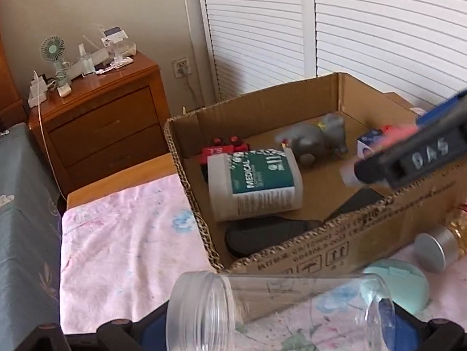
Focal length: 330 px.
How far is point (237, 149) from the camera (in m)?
0.363
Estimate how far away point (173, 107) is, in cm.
147.0
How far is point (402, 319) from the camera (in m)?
0.109
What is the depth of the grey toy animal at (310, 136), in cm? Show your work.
Physical size ~ 4.0 cm
Endpoints: (307, 123), (317, 158)
Apparent size = sqrt((317 - 307)**2 + (158 - 123)**2) = 36 px
Distance from the camera = focal length * physical size / apparent size = 330 * 4.0 / 36 = 36.7 cm
